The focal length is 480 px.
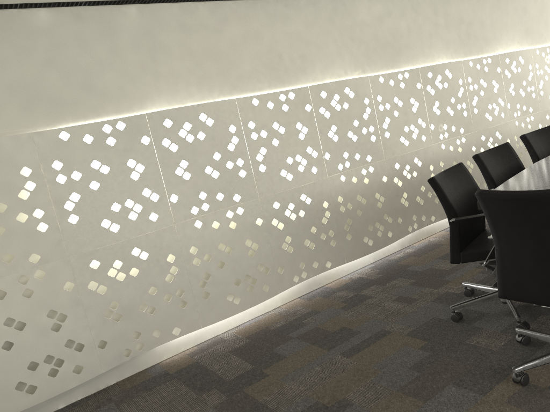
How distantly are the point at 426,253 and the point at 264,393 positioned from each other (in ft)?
6.45

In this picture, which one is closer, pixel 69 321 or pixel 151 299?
pixel 69 321

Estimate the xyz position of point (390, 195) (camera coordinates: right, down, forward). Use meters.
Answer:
(0.91, -0.08, 3.75)

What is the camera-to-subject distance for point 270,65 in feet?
10.5

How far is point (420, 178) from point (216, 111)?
75.1 inches

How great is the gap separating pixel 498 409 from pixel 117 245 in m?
1.93

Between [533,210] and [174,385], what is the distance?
73.2 inches

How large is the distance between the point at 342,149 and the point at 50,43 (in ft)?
6.54

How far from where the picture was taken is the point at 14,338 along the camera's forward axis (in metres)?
2.32

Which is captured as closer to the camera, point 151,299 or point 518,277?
point 518,277

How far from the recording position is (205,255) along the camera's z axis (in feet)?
9.65

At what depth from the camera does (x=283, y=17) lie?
3.27 meters

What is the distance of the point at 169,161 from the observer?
2.75 meters

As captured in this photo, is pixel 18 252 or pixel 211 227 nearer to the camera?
pixel 18 252

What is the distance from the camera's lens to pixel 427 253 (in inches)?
143

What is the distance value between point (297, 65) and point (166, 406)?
2.32m

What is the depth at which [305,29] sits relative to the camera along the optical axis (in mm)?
3375

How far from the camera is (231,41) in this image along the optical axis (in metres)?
3.05

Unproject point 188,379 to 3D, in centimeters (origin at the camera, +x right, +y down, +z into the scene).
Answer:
(-45, 90, 248)

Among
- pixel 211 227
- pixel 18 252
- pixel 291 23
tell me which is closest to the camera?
pixel 18 252

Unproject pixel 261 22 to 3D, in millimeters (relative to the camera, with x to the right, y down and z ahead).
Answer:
(-88, -1227, 3176)

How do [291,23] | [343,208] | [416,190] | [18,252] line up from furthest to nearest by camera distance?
[416,190]
[343,208]
[291,23]
[18,252]

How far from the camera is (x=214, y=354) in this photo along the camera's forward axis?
2.70m
